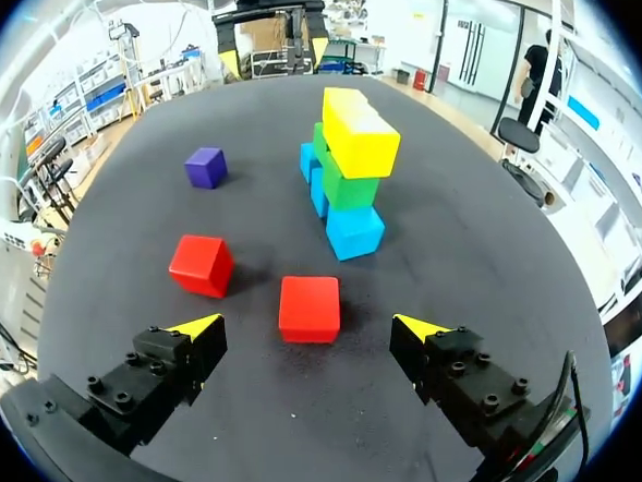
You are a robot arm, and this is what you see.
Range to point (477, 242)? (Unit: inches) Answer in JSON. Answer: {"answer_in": 7.2}
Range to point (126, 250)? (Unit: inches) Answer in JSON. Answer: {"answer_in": 6.1}
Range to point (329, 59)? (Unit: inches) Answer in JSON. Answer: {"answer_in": 116.5}
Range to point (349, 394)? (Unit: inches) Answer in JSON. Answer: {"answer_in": 4.3}
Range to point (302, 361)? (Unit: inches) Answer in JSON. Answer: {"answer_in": 4.7}
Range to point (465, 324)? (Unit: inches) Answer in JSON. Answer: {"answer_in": 5.3}
